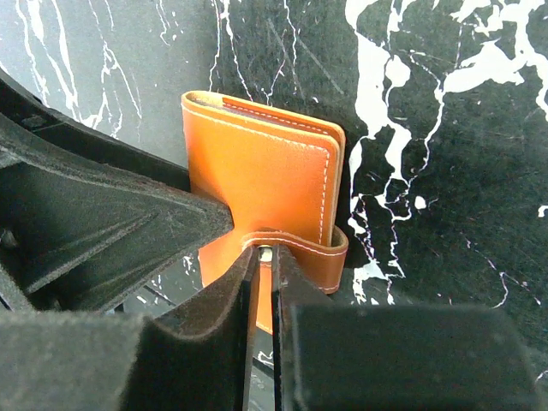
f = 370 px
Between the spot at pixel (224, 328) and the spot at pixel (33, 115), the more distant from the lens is the spot at pixel (33, 115).
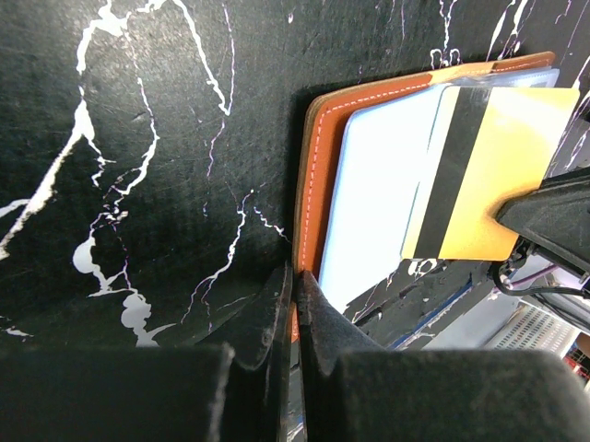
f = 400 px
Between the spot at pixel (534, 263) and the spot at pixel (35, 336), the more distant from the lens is the spot at pixel (534, 263).
